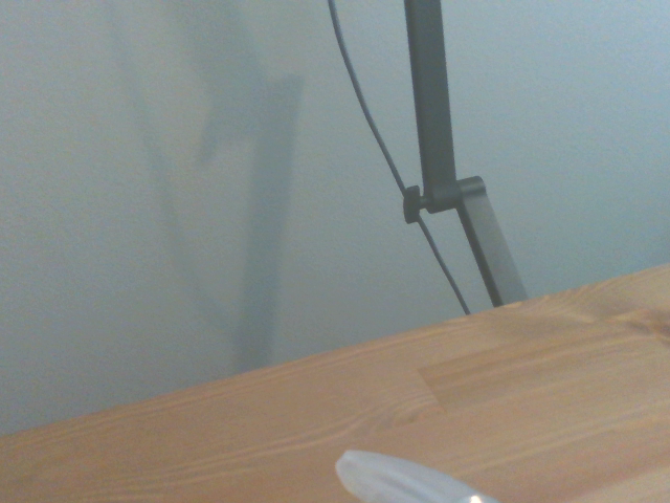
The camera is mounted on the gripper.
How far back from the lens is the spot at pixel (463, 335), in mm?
approx. 446 mm

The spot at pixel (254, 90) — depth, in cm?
approx. 63.7 cm

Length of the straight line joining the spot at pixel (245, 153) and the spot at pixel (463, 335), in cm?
approx. 32.8 cm

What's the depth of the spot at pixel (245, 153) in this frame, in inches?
approx. 26.1 in

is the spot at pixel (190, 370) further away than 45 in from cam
no

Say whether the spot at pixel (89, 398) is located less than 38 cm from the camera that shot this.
no

